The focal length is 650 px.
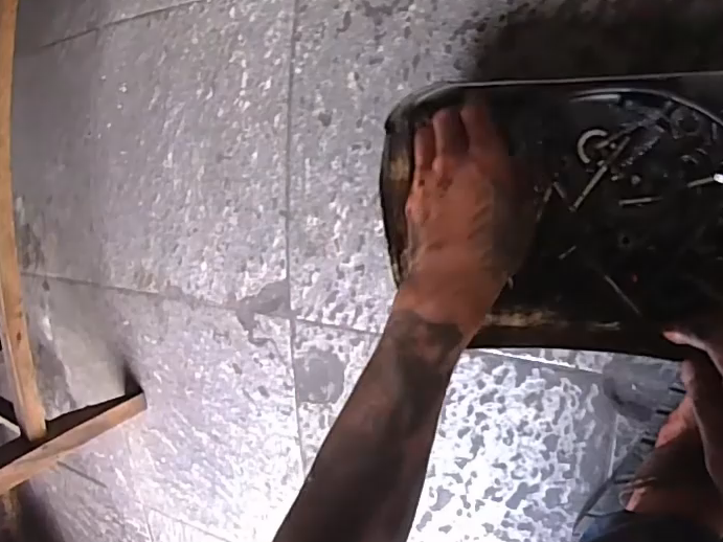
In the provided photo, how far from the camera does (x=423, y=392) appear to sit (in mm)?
342

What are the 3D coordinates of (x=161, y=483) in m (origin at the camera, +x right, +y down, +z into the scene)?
(-0.267, 0.251, 0.763)

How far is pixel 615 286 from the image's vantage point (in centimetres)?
39.9

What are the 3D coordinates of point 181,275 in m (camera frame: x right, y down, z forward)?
(-0.188, 0.000, 0.652)

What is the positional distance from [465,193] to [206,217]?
335 millimetres

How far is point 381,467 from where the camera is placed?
33.6 cm

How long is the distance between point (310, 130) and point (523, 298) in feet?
0.75

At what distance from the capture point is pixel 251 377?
24.95 inches

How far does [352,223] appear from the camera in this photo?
536 mm

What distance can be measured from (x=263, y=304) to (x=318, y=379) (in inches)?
3.43

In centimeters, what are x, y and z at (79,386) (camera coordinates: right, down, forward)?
(-39.5, 13.6, 81.4)

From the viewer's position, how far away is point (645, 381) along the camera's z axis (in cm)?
43.8

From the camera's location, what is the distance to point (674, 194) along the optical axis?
1.275 ft

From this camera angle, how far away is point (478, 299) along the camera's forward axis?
13.49 inches

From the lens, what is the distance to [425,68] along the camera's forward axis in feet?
1.56
